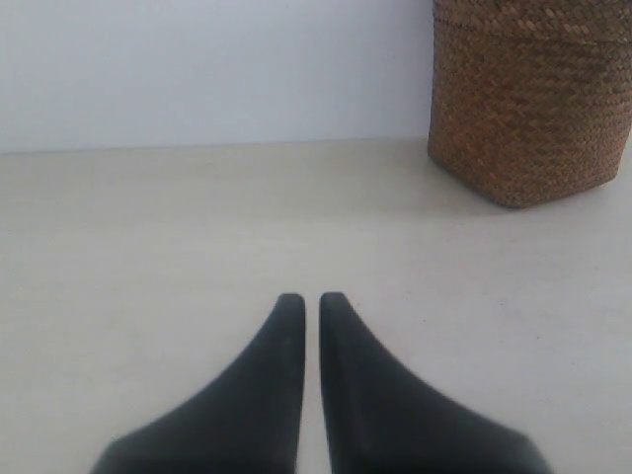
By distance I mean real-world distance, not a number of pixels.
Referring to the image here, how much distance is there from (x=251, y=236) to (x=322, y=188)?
124mm

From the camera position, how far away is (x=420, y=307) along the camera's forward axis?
0.39m

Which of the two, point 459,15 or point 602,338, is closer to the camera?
point 602,338

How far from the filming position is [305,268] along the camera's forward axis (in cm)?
44.0

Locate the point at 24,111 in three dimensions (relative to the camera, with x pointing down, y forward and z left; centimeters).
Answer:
(-13.7, 64.7, 38.2)

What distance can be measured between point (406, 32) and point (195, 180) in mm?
324

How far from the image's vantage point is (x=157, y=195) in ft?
1.85

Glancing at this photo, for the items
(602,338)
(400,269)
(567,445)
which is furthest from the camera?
(400,269)

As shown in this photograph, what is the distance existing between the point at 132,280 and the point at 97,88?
1.068 ft

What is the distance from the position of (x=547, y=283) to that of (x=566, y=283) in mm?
15

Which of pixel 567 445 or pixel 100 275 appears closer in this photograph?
pixel 567 445

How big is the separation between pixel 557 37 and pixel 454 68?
0.10m

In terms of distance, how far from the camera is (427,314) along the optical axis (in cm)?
38.6

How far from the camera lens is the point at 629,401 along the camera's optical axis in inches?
12.41

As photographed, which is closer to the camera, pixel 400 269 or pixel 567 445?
pixel 567 445

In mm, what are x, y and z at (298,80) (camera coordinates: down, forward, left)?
(-178, 644, 21)

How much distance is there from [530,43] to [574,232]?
0.612 ft

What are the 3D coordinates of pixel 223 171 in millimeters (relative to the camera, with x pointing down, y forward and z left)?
(-55, 615, 115)

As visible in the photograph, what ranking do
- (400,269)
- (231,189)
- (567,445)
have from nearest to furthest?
(567,445)
(400,269)
(231,189)

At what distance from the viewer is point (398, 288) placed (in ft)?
1.36

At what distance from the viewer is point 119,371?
0.34 m

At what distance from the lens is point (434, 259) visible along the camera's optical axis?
1.468 ft

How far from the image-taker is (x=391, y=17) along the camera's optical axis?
1.993 ft
